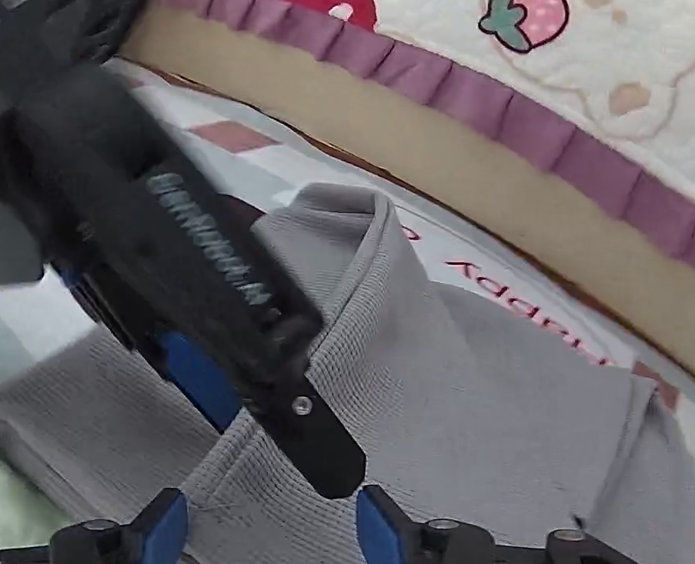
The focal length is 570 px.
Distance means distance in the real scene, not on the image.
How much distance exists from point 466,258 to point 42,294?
33.3 cm

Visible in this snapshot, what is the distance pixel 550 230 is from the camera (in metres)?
0.470

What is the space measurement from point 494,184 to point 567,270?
96 millimetres

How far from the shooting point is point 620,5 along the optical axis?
0.366 meters

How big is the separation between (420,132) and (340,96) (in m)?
0.090

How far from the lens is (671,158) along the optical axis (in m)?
0.385

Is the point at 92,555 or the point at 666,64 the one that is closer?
the point at 92,555

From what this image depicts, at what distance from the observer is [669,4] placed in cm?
34.2

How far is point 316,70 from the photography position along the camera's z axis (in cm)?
54.6

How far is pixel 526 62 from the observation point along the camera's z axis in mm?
429

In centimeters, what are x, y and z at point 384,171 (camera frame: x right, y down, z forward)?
(3.7, -10.6, 54.8)

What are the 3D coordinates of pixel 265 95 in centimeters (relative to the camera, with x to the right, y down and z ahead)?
(-8.2, -20.2, 59.3)

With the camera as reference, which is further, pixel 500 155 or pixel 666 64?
pixel 500 155

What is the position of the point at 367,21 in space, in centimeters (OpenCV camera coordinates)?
(2.5, -24.0, 49.5)

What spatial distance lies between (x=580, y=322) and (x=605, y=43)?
0.225 m

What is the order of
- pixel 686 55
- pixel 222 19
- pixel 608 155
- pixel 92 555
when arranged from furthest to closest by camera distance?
pixel 222 19
pixel 608 155
pixel 686 55
pixel 92 555

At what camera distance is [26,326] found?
302 mm

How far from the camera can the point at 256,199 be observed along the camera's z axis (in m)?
0.489

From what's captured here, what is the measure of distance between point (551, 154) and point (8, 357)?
41.5 centimetres

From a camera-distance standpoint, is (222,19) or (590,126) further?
(222,19)

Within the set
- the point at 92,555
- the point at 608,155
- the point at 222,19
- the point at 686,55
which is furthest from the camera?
the point at 222,19

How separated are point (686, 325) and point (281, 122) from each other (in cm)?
44.0

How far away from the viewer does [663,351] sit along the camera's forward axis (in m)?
0.441
